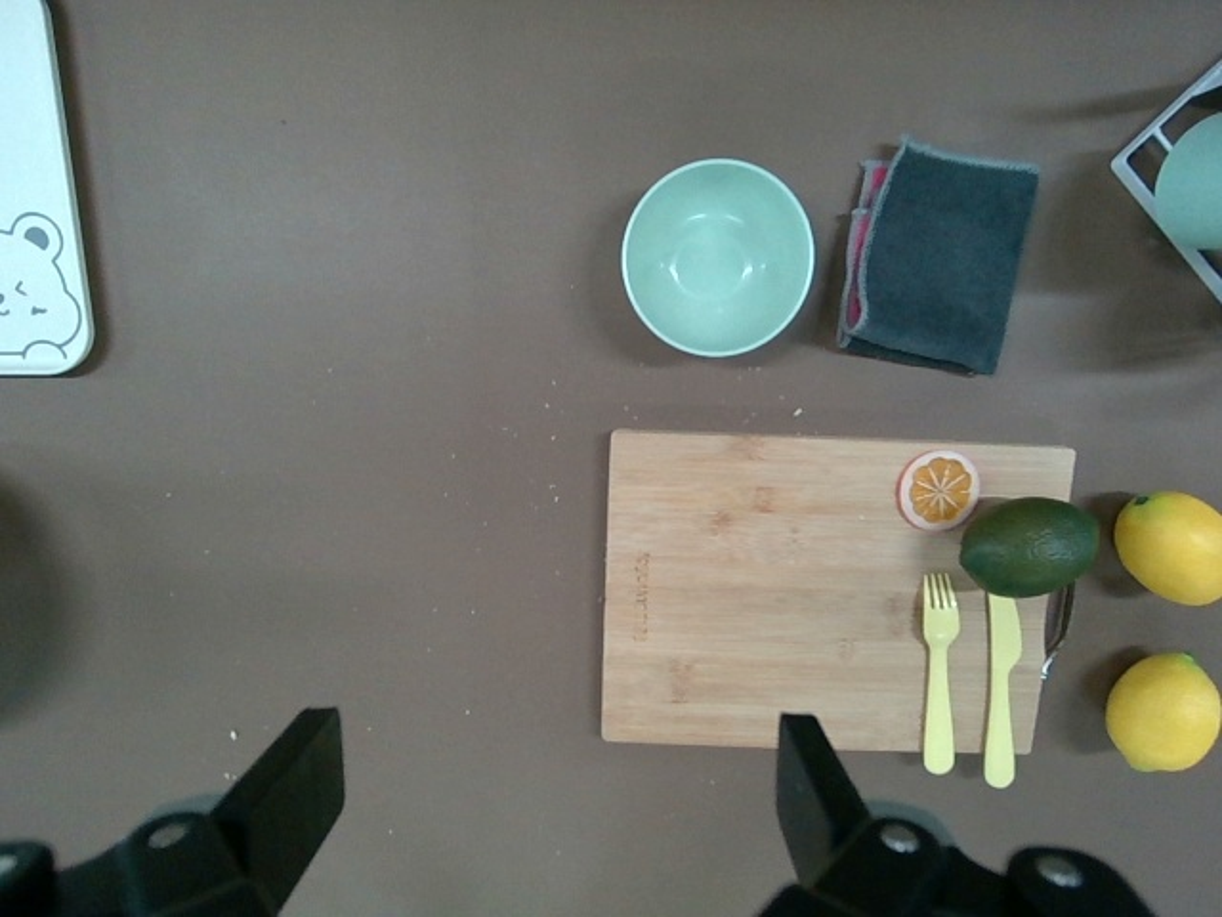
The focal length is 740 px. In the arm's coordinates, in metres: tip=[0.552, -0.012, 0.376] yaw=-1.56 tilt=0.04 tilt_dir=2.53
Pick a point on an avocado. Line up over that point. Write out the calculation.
Avocado: pixel (1024, 545)
Going straight down, the gripper lands at: (608, 468)
Offset right in the picture ≈ 0.268 m
Offset up in the picture ≈ -0.043 m
Picture right, in the arm's axes = (cos(yaw), sin(yaw)) = (cos(-1.56), sin(-1.56)) = (0.011, -1.000)
Picture up, in the arm's axes = (-sin(yaw), cos(yaw)) = (1.000, 0.011)
Move = offset right × picture right + offset up × picture up = 0.268 × (0.011, -1.000) + (-0.043) × (1.000, 0.011) = (-0.040, -0.268) m
New position = tip + move = (0.552, -0.012) + (-0.040, -0.268) = (0.512, -0.280) m
Distance to move = √((-0.040)² + (-0.268)²) = 0.271 m
Lined up already (within 0.02 m)? 0.271 ≥ 0.02, so no
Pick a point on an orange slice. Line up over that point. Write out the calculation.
Orange slice: pixel (940, 482)
Going straight down, the gripper lands at: (608, 468)
Offset right in the picture ≈ 0.233 m
Offset up in the picture ≈ -0.011 m
Picture right, in the arm's axes = (cos(yaw), sin(yaw)) = (cos(-1.56), sin(-1.56)) = (0.011, -1.000)
Picture up, in the arm's axes = (-sin(yaw), cos(yaw)) = (1.000, 0.011)
Move = offset right × picture right + offset up × picture up = 0.233 × (0.011, -1.000) + (-0.011) × (1.000, 0.011) = (-0.008, -0.233) m
New position = tip + move = (0.552, -0.012) + (-0.008, -0.233) = (0.544, -0.245) m
Distance to move = √((-0.008)² + (-0.233)²) = 0.233 m
Lined up already (within 0.02 m)? 0.233 ≥ 0.02, so no
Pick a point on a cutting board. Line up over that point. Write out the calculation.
Cutting board: pixel (766, 562)
Going straight down, the gripper lands at: (608, 468)
Offset right in the picture ≈ 0.114 m
Offset up in the picture ≈ -0.070 m
Picture right, in the arm's axes = (cos(yaw), sin(yaw)) = (cos(-1.56), sin(-1.56)) = (0.011, -1.000)
Picture up, in the arm's axes = (-sin(yaw), cos(yaw)) = (1.000, 0.011)
Move = offset right × picture right + offset up × picture up = 0.114 × (0.011, -1.000) + (-0.070) × (1.000, 0.011) = (-0.069, -0.115) m
New position = tip + move = (0.552, -0.012) + (-0.069, -0.115) = (0.483, -0.127) m
Distance to move = √((-0.069)² + (-0.115)²) = 0.134 m
Lined up already (within 0.02 m)? 0.134 ≥ 0.02, so no
